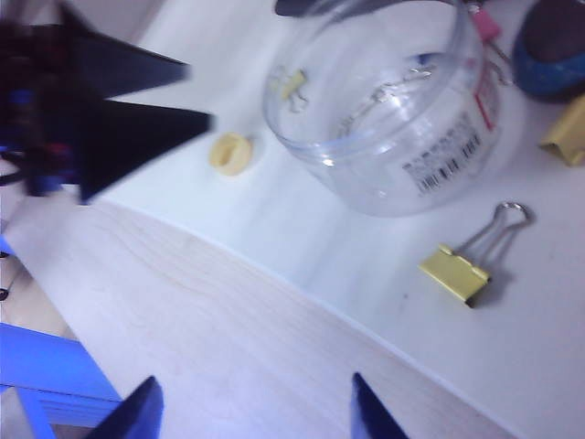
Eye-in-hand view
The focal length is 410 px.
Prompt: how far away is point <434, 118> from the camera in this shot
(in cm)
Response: 16.0 centimetres.

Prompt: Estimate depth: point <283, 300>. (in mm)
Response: 309 millimetres.

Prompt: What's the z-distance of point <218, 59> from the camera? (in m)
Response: 0.398 metres.

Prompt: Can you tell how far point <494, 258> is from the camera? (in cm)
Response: 17.9 centimetres.

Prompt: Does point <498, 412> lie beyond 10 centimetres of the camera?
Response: Yes.

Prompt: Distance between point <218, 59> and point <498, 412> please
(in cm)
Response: 36.2 centimetres.

